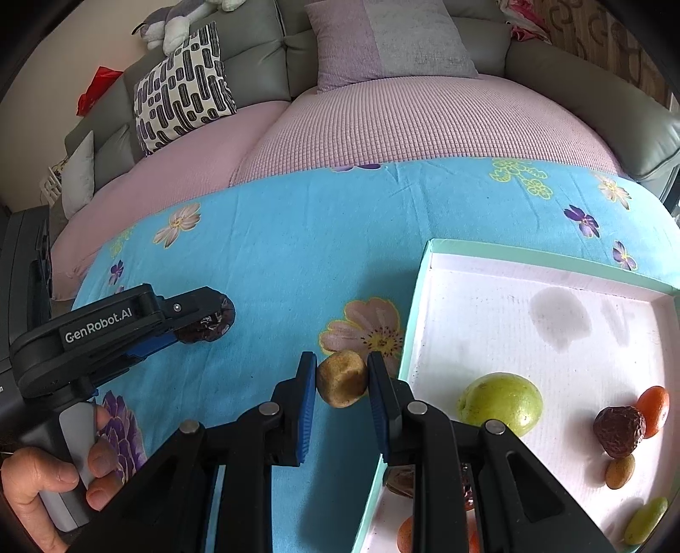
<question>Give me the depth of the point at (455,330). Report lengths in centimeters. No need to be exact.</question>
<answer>16 centimeters</answer>
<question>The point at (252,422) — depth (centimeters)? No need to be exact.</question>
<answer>7 centimeters</answer>
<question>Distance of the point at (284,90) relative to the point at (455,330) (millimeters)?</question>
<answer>891 millimeters</answer>
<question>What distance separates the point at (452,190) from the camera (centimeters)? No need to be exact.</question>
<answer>23 centimeters</answer>
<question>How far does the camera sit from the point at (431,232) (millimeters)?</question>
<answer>207 millimeters</answer>
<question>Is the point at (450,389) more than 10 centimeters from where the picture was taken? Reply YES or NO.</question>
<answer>YES</answer>
